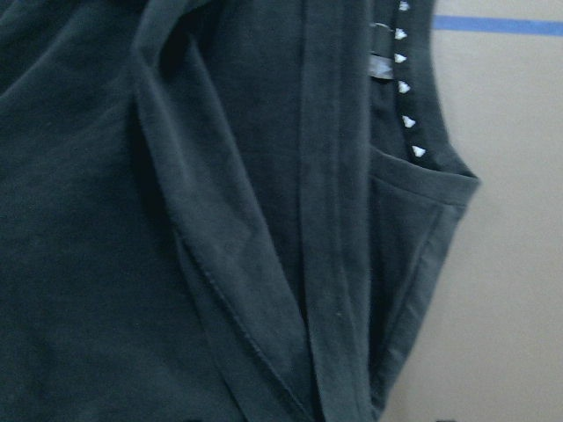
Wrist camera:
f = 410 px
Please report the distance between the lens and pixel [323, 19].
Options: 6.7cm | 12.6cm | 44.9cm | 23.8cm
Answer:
23.8cm
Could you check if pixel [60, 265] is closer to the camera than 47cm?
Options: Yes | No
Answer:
Yes
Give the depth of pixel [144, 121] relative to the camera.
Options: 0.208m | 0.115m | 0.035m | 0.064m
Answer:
0.208m
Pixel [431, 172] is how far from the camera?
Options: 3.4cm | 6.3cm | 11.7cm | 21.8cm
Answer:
21.8cm
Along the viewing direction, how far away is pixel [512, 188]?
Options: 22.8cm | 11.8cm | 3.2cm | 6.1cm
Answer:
22.8cm
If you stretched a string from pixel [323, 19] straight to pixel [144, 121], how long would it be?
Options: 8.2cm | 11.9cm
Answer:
11.9cm
